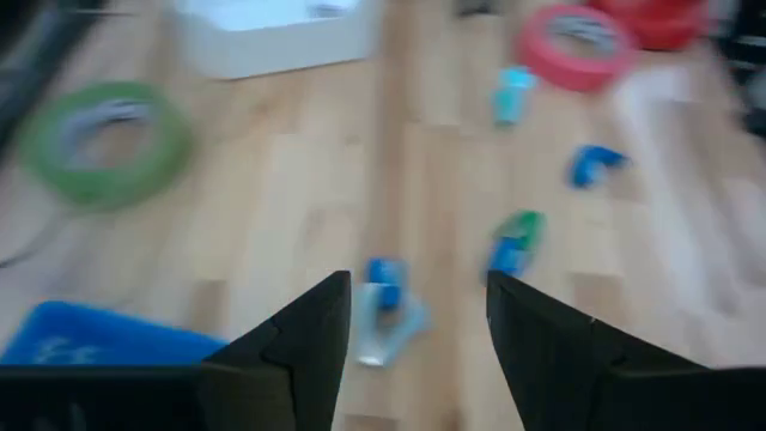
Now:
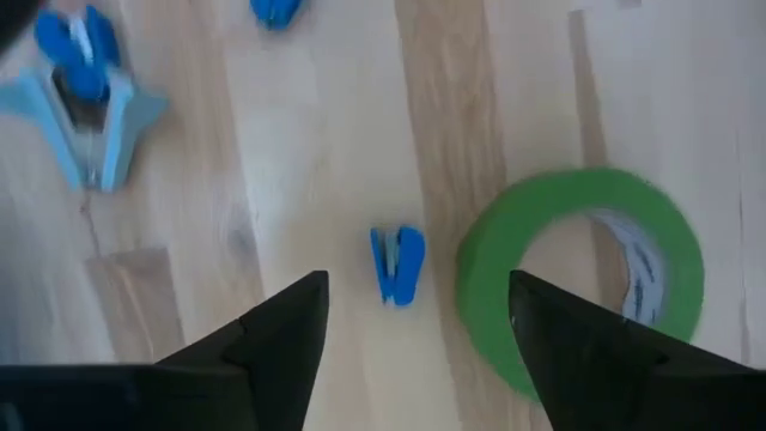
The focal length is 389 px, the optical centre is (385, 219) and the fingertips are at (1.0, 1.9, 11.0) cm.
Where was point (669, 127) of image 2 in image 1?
out of view
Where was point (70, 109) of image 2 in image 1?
[377, 315]
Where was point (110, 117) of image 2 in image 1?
[404, 324]
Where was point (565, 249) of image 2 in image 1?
out of view
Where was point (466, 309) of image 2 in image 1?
out of view
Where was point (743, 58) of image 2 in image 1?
out of view
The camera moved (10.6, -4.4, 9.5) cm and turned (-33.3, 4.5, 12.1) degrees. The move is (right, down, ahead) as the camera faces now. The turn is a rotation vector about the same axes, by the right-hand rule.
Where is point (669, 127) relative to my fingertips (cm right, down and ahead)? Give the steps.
In image 1: out of view, so can't triangulate
Depth by eye ≈ 21.2 cm
Right of the camera ≈ 15.7 cm
Down from the camera ≈ -5.1 cm
From the fingertips = (right, down, depth) - fingertips = (15.7, -5.1, 21.2) - (1.0, 1.9, 11.0) = (14.7, -7.0, 10.2) cm
Is that point where the fingertips would close? no
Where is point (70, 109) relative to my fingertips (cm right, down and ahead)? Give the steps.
In image 1: (377, 315)
Lens distortion: small
With the camera's turn undone = (377, 315) rotated by (33.3, -4.5, -12.1) degrees = (341, 86)
Shift in x = 341 - 70 = 271 px
Pixels from centre = 341 - 385 = -44 px
Depth = (focal length * move right - pixels from centre * move ahead) / shift = (389 * 10.6 - (-44) * 9.5) / 271 = (4123.4 - (-418)) / 271 = 4541.4 / 271 = 16.8 cm
Right of the camera ≈ -13.8 cm
Down from the camera ≈ -4.8 cm
From the fingertips = (right, down, depth) - fingertips = (-13.8, -4.8, 16.8) - (1.0, 1.9, 11.0) = (-14.8, -6.7, 5.8) cm
Is that point where the fingertips would close? no
